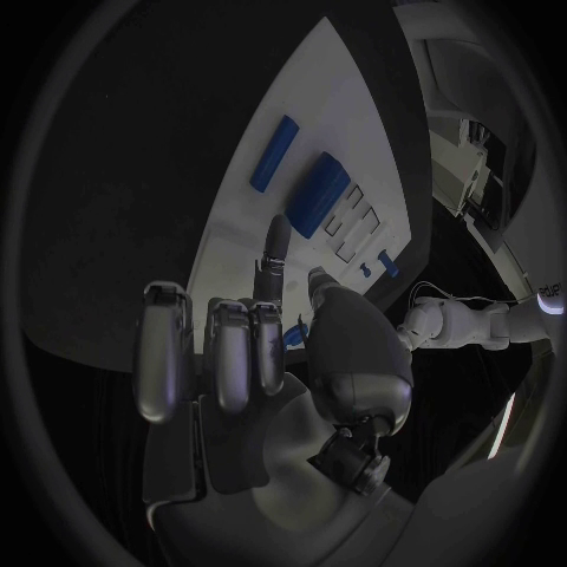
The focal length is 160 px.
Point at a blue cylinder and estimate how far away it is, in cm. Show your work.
Location: (327, 180)
Edge pixels: (294, 227), (339, 162)
Apparent span = sqrt((339 - 294)^2 + (227 - 162)^2) = 79 px
Physical span: about 5.9 cm
Distance = focal length * physical span / apparent span = 160 * 5.9 / 79 = 11.9 cm
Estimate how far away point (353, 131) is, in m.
0.120
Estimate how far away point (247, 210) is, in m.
0.139
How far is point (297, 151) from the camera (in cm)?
11.9
